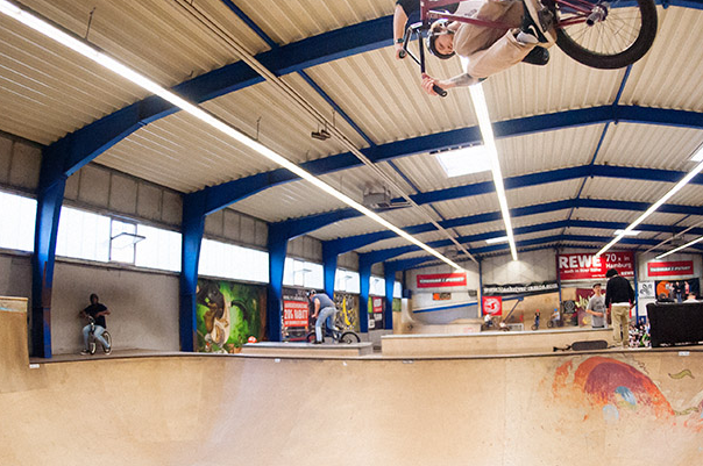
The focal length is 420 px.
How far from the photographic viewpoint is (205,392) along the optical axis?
5978mm

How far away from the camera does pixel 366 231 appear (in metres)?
17.5

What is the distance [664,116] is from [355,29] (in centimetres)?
670

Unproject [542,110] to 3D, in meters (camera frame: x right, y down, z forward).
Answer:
(3.97, -2.46, 8.45)

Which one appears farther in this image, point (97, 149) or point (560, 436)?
point (97, 149)

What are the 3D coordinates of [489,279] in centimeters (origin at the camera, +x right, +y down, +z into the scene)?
(804, 275, 2319)

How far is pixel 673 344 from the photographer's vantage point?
5.71 metres

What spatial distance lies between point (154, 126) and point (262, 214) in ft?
18.8

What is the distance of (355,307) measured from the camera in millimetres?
19976

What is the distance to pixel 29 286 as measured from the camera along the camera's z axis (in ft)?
28.3

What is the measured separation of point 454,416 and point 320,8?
5437mm

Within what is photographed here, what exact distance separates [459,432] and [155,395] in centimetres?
398

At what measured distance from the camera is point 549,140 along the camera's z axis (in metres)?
9.94

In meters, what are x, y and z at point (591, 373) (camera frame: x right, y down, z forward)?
(2.83, 1.66, 4.53)

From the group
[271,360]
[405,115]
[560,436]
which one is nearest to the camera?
[560,436]

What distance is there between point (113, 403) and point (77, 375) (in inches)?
22.1

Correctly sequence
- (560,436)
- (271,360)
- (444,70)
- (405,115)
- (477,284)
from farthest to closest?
1. (477,284)
2. (405,115)
3. (444,70)
4. (271,360)
5. (560,436)

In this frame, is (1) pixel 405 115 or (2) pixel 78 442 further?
(1) pixel 405 115

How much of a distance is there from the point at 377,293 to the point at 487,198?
31.6 feet

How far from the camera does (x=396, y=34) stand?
306cm

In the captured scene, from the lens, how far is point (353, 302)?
19913mm

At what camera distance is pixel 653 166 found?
11307mm

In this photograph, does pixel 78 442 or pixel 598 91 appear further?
pixel 598 91
